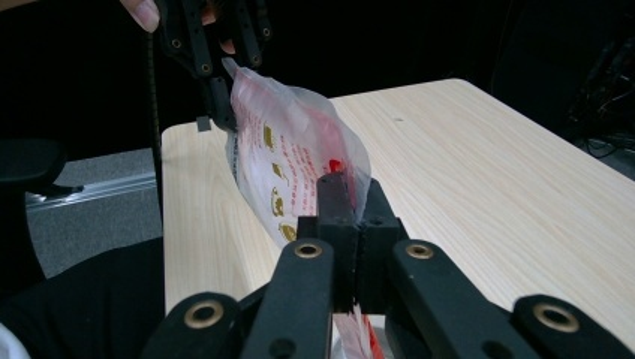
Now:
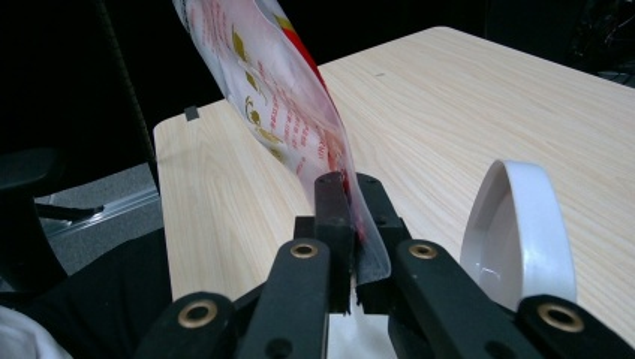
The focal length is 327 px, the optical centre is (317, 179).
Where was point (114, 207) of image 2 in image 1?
[95, 189]
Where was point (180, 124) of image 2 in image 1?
[190, 132]
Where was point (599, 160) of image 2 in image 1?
[605, 256]
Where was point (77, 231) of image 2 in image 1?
[50, 208]
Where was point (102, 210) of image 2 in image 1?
[81, 190]
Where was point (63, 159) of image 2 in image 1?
[65, 156]
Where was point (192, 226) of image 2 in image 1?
[194, 254]
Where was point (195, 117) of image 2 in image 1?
[207, 129]
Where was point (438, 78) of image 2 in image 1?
[455, 135]
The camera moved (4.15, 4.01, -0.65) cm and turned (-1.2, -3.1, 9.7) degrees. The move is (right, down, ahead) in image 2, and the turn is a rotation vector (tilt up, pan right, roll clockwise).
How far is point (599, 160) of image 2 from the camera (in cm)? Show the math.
Match in image 1: (605, 256)
Lens distortion: small
Corrected for the turn = (605, 256) rotated by (1.2, 3.1, -9.7) degrees = (646, 199)
Disparity in x = 646 - 599 = 47 px
Pixels from centre = 646 - 317 = 329 px
Depth = (focal length × move right - pixels from centre × move ahead) / disparity = (327 × 4.15 - 329 × (-0.65)) / 47 = (1357.05 - (-213.85)) / 47 = 1570.9 / 47 = 33.4 cm
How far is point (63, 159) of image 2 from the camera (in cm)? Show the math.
Match in image 1: (65, 156)
Lens distortion: small
Corrected for the turn = (65, 156) rotated by (1.2, 3.1, -9.7) degrees = (91, 190)
Disparity in y = 190 - 159 = 31 px
Pixels from centre = 190 - 179 = 11 px
Depth = (focal length × move down - pixels from centre × move ahead) / disparity = (327 × 4.01 - 11 × (-0.65)) / 31 = (1311.27 - (-7.15)) / 31 = 1318.42 / 31 = 42.5 cm
